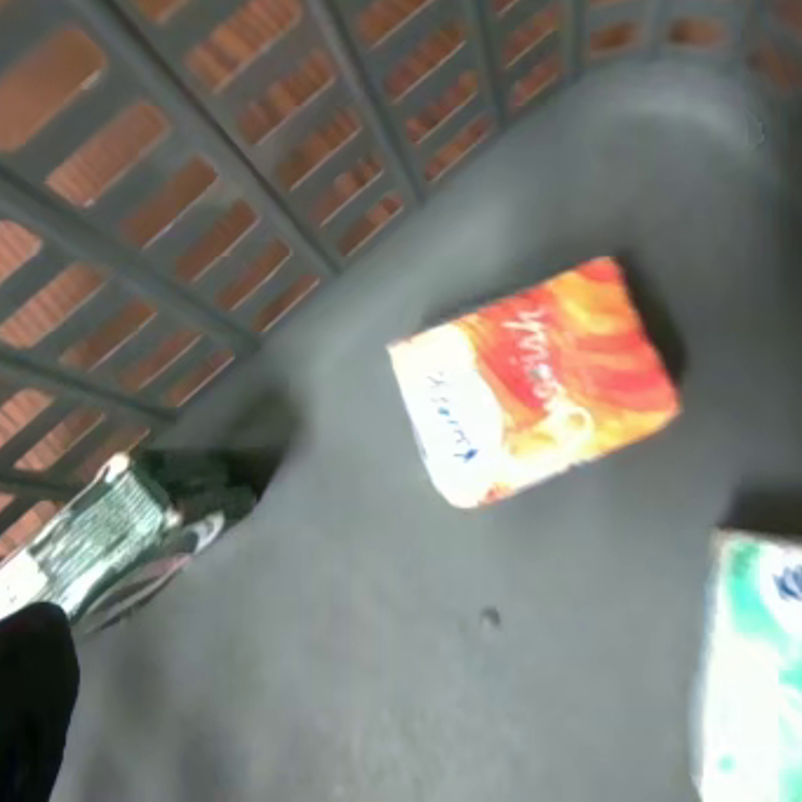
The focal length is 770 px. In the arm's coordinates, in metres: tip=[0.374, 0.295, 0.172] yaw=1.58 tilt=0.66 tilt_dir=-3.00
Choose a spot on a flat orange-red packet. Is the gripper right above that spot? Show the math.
Flat orange-red packet: pixel (539, 379)
Spot straight below the gripper: (490, 577)
Gap right in the picture ~ 0.016 m
Gap up in the picture ~ 0.058 m
Picture right, in the arm's axes = (cos(yaw), sin(yaw)) = (cos(1.58), sin(1.58)) = (-0.009, 1.000)
Picture up, in the arm's axes = (-sin(yaw), cos(yaw)) = (-1.000, -0.009)
Move = gap right * picture right + gap up * picture up = 0.016 * (-0.009, 1.000) + 0.058 * (-1.000, -0.009) = (-0.058, 0.015) m
Target = tip + move = (0.374, 0.295) + (-0.058, 0.015) = (0.316, 0.310) m
Length of the move = sqrt((-0.058)**2 + 0.015**2) = 0.060 m
Lined up (within 0.02 m)? 0.060 >= 0.02, so no
